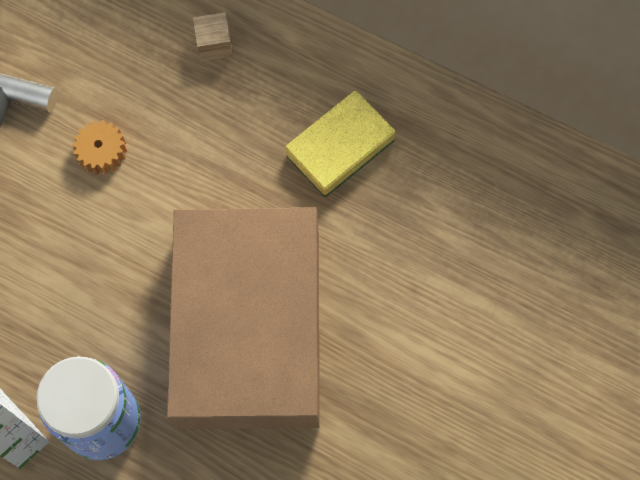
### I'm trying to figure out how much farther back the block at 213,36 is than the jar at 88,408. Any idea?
21 cm

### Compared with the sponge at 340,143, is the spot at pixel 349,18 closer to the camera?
no

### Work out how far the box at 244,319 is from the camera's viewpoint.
126 cm

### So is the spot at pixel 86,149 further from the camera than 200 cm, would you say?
no

